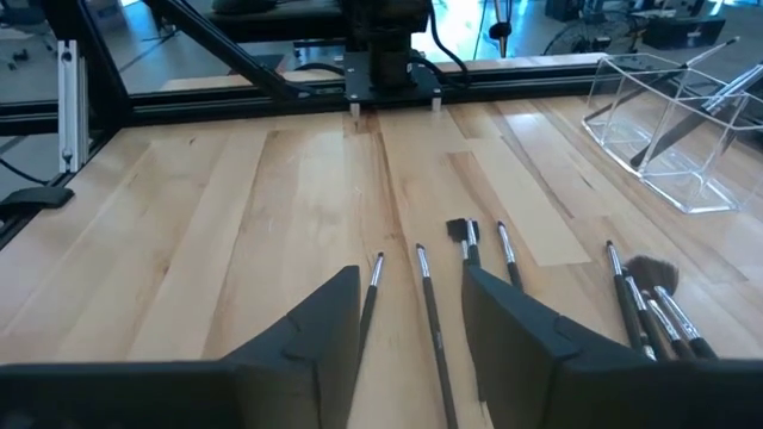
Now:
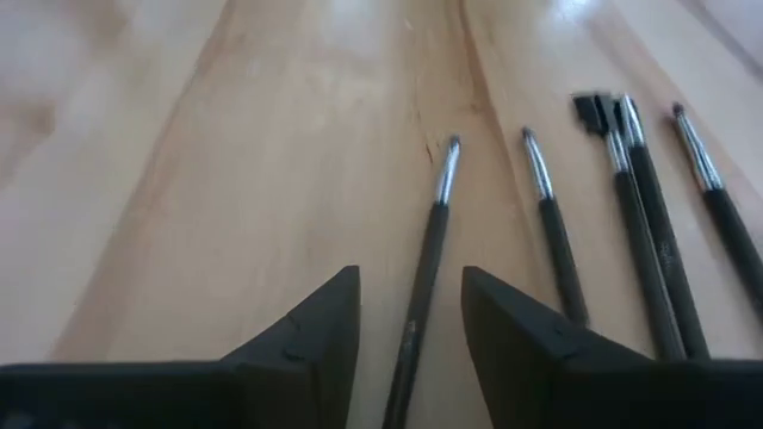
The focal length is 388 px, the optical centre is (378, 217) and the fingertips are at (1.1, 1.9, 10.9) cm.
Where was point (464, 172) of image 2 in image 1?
[386, 270]
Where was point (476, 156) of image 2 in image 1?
[392, 262]
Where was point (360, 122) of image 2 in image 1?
[332, 250]
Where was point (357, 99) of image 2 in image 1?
[330, 238]
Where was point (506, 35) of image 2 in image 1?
[413, 191]
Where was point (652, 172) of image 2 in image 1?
[478, 257]
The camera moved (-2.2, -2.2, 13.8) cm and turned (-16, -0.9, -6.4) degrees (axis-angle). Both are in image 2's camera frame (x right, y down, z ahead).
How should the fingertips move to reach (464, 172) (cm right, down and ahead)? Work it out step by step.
Same point in image 1: (386, 270)
Lens distortion: small
Without the rotation = (386, 270) rotated by (16, 0.9, 6.4) degrees = (392, 162)
Shift in x = 392 - 464 = -72 px
Pixels from centre = 392 - 378 = 14 px
Depth = (focal length · move right - pixels from centre · move ahead) / shift = (388 · (-2.2) - 14 · 13.8) / (-72) = (-853.6 - 193.2) / (-72) = -1046.8 / (-72) = 14.5 cm
Right of the camera = (x - centre x) · depth / focal length = (464 - 378) · 14.5 / 388 = 3.2 cm
Down from the camera = (y - centre y) · depth / focal length = (172 - 217) · 14.5 / 388 = -1.7 cm
Offset = (right, down, depth) - fingertips = (3.2, -1.7, 14.5) - (1.1, 1.9, 10.9) = (2.1, -3.6, 3.6) cm
Would the fingertips close on that exact spot? no
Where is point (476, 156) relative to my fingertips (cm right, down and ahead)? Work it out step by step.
Same point in image 1: (392, 262)
Lens distortion: small
Without the rotation = (392, 262) rotated by (16, 0.9, 6.4) degrees = (399, 155)
Shift in x = 399 - 476 = -77 px
Pixels from centre = 399 - 378 = 21 px
Depth = (focal length · move right - pixels from centre · move ahead) / shift = (388 · (-2.2) - 21 · 13.8) / (-77) = (-853.6 - 289.8) / (-77) = -1143.4 / (-77) = 14.8 cm
Right of the camera = (x - centre x) · depth / focal length = (476 - 378) · 14.8 / 388 = 3.7 cm
Down from the camera = (y - centre y) · depth / focal length = (156 - 217) · 14.8 / 388 = -2.3 cm
Offset = (right, down, depth) - fingertips = (3.7, -2.3, 14.8) - (1.1, 1.9, 10.9) = (2.6, -4.2, 3.9) cm
Would the fingertips close on that exact spot? no
